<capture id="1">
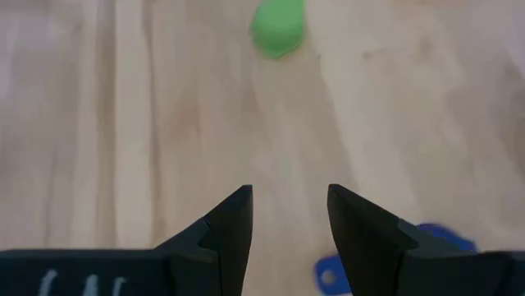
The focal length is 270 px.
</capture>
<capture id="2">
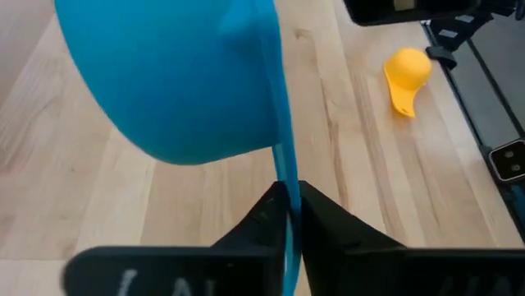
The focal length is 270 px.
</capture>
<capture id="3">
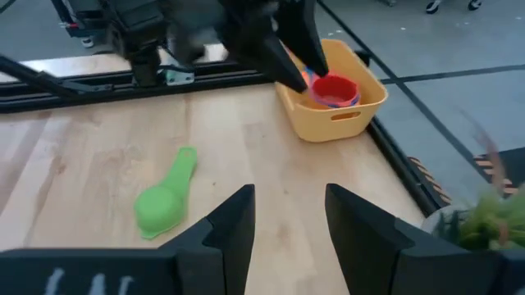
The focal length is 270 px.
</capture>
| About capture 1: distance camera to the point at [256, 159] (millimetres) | 261 |
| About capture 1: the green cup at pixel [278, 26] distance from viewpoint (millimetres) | 274 |
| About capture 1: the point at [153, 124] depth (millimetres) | 285 |
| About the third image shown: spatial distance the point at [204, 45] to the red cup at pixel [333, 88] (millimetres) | 293 |
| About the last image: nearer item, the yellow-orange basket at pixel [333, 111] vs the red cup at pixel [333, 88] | yellow-orange basket |
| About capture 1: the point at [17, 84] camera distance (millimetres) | 321 |
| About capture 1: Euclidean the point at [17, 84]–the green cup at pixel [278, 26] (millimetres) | 323 |
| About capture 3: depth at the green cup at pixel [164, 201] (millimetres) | 319 |
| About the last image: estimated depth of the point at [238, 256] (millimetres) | 71 |
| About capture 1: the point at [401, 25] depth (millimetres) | 292 |
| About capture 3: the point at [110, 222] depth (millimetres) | 330 |
